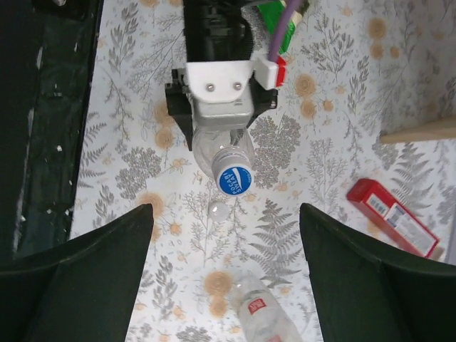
gripper opening for the red box at 372,199 = 2.2in.
true length of the red box at 372,199 = 7.6in.
which nearer the red box at 372,199 vs the bottle at 265,322 = The bottle.
